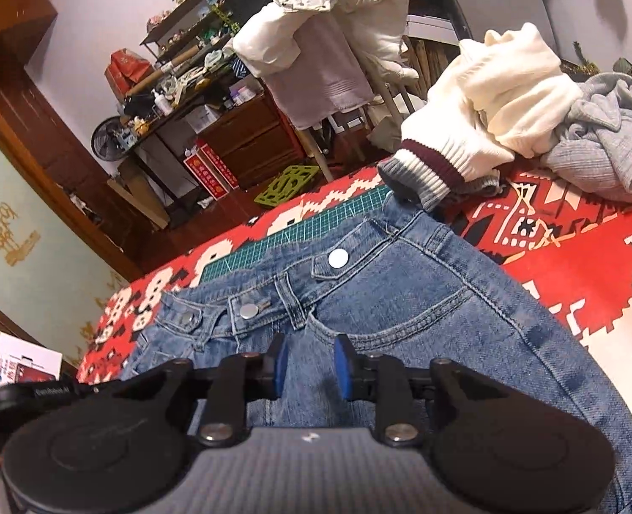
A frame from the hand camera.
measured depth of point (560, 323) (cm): 13.4
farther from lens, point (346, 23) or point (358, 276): point (346, 23)
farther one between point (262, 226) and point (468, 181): point (262, 226)
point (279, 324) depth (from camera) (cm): 24.8
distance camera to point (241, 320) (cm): 26.1
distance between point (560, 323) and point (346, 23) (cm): 92.3
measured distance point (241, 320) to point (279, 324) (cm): 3.7
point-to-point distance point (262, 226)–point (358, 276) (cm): 20.6
